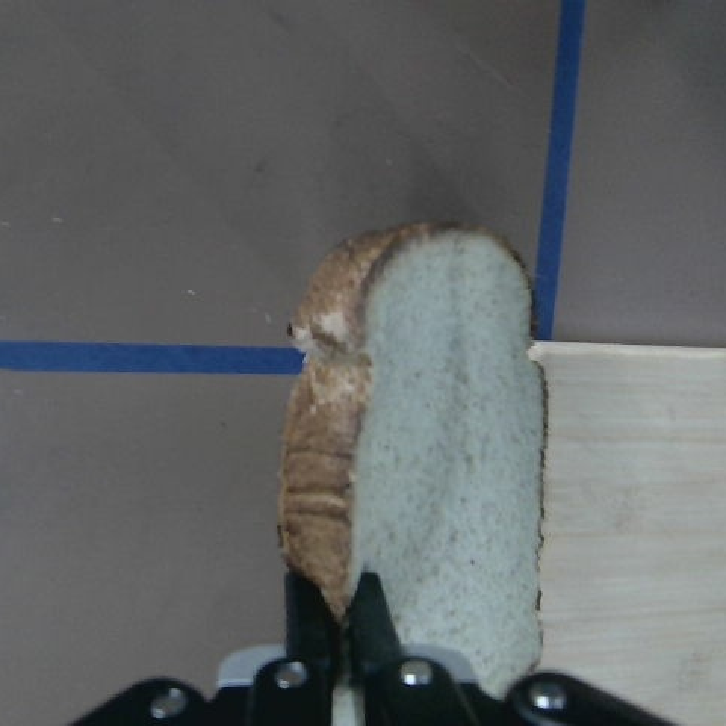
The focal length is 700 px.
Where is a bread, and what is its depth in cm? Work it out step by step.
Pixel: (416, 427)
Opposite edges: (408, 642), (414, 226)
Size in the image = √((414 - 408)² + (642 - 226)²) = 416 px
True size ≈ 8.8 cm
Depth = focal length · true size / size in the image = 700 · 8.8 / 416 = 14.8 cm
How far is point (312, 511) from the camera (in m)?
0.132
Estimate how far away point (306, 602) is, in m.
0.143
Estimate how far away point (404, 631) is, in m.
0.148
